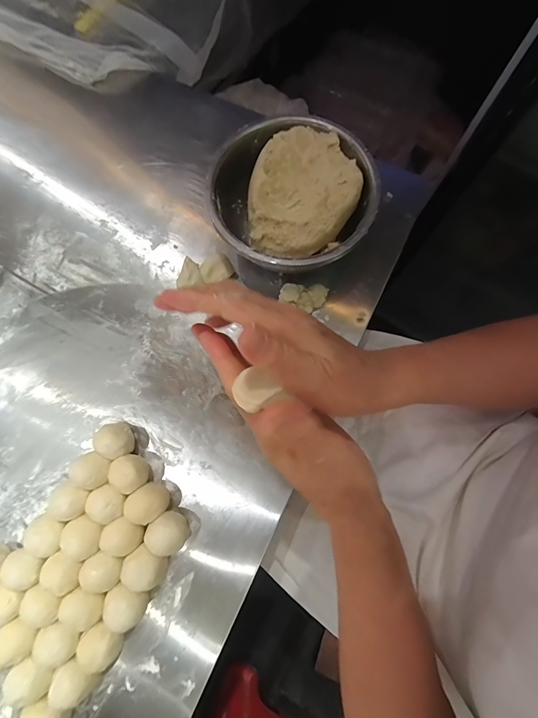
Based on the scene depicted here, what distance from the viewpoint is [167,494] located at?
0.380m

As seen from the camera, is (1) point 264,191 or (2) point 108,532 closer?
(2) point 108,532

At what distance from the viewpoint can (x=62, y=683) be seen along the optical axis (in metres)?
0.324

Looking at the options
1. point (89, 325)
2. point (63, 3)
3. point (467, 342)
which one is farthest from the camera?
point (63, 3)

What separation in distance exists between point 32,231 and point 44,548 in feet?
1.385

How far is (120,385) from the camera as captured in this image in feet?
1.372

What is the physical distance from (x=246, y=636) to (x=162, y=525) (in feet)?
3.356

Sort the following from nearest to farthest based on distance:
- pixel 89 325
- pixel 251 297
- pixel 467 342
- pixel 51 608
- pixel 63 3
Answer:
pixel 251 297 < pixel 467 342 < pixel 51 608 < pixel 89 325 < pixel 63 3

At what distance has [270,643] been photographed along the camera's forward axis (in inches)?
42.01

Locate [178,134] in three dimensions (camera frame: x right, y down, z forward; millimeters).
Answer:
(-145, -362, 521)

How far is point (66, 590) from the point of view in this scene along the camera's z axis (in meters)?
0.339

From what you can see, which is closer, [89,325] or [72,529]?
[72,529]

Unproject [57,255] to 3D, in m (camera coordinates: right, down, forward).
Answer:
(-0.304, -0.149, 0.462)

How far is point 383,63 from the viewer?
906 mm

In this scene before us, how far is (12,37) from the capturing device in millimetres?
539

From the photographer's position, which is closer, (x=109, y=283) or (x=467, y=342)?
(x=467, y=342)

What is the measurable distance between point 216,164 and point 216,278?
0.437 ft

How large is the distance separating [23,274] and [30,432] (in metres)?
0.222

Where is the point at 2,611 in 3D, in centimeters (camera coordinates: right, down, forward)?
(-27.5, 26.0, 33.3)

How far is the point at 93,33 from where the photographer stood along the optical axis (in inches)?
22.10

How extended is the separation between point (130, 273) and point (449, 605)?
512mm

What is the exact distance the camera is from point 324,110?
920mm

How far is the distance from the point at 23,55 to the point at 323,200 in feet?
1.901
